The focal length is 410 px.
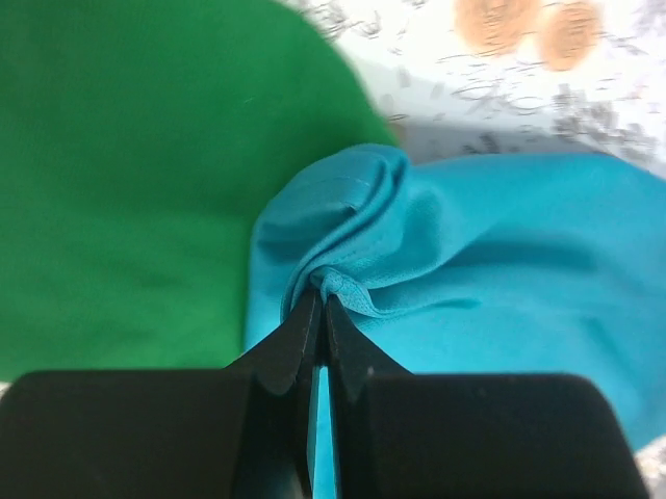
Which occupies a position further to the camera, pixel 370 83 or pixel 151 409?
pixel 370 83

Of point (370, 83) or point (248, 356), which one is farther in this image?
point (370, 83)

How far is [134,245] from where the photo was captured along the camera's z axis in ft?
0.538

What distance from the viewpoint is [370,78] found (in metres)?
0.165

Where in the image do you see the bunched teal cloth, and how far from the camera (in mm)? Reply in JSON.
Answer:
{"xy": [343, 274], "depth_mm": 151}

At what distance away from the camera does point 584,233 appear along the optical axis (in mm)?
238

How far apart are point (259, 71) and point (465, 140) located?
102 millimetres

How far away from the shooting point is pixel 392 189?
0.148 m

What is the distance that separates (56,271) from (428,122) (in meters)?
0.167

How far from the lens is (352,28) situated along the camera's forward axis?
0.153 metres

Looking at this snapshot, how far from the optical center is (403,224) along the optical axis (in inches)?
6.40

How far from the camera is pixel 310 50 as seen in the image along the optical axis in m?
0.149

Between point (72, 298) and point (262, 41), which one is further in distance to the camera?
point (72, 298)

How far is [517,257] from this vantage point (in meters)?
0.236

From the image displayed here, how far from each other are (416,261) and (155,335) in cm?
12.1

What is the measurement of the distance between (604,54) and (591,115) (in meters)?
0.029

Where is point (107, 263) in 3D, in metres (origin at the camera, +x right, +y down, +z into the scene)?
(-0.087, 0.004, 0.163)

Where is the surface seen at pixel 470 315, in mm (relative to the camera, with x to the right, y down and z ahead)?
(91, 39, 252)
